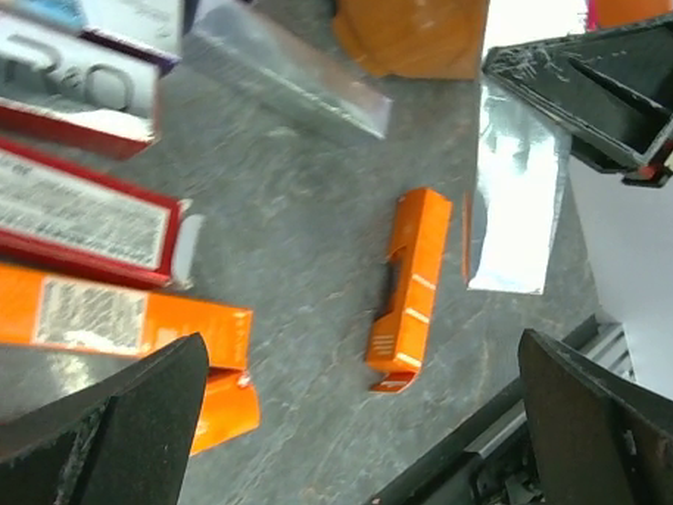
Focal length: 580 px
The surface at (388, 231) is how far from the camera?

51.6 cm.

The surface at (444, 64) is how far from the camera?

49.1 cm.

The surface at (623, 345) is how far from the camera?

80.8 cm.

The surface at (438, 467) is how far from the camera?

52.9 cm.

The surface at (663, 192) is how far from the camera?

71.3 cm.

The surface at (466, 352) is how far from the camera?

56.7 cm.

